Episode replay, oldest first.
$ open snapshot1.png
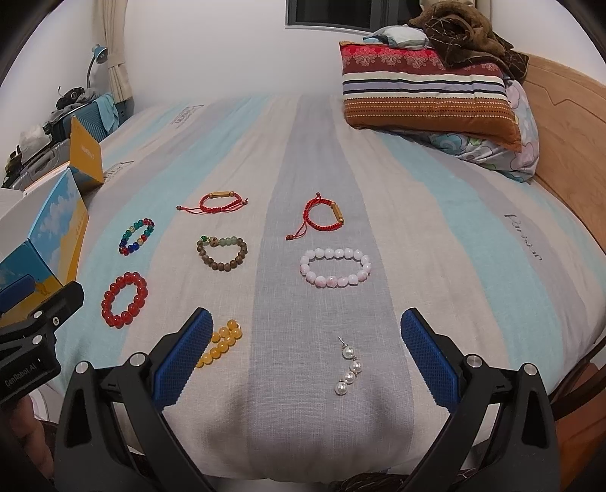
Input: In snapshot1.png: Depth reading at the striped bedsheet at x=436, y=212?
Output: 0.360 meters
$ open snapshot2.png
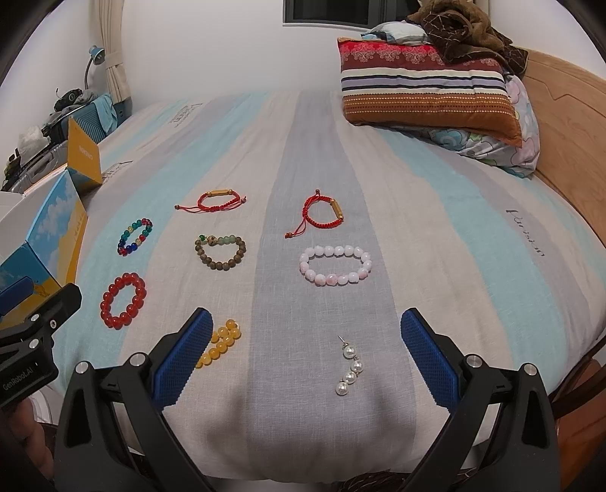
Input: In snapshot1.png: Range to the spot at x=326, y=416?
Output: 0.153 meters
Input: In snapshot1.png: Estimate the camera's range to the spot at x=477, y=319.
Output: 0.212 meters
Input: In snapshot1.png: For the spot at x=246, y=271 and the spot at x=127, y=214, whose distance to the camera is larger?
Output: the spot at x=127, y=214
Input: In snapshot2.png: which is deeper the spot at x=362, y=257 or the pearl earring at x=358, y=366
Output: the spot at x=362, y=257
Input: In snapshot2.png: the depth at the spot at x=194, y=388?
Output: 0.157 meters
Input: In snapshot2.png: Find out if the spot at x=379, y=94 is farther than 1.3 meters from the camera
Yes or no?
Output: no
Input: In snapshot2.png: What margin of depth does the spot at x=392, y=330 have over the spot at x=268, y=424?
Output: 0.063 meters
